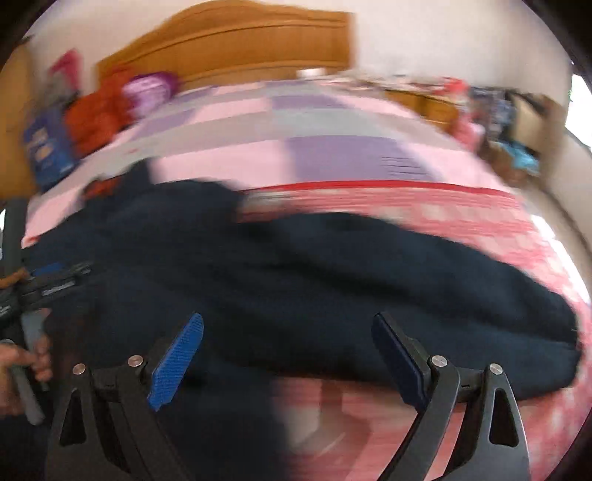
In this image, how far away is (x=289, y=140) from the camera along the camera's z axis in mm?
487

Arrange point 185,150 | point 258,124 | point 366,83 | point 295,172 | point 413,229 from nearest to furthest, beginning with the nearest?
1. point 413,229
2. point 295,172
3. point 185,150
4. point 258,124
5. point 366,83

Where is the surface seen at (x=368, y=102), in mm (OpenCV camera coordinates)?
(349, -647, 816)

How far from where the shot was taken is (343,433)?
0.130 m

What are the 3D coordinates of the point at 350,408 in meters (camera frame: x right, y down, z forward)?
(0.049, 0.126, 0.144)

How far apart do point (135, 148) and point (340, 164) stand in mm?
681

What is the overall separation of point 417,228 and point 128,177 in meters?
0.486

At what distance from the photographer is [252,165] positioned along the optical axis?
0.411 metres

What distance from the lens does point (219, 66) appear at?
118.6 cm

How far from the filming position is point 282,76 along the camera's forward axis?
4.292 ft

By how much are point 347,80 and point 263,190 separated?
142.5 centimetres

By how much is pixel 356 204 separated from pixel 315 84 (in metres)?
1.185

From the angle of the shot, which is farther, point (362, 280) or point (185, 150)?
point (185, 150)

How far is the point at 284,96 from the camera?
853mm

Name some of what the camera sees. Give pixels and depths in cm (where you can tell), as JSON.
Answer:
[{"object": "red checked cover", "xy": [463, 211], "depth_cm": 31.3}, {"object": "wooden headboard", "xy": [241, 44]}]

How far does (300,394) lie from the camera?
0.151 meters

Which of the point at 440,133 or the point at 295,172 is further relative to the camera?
the point at 440,133

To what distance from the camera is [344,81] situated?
1167 millimetres
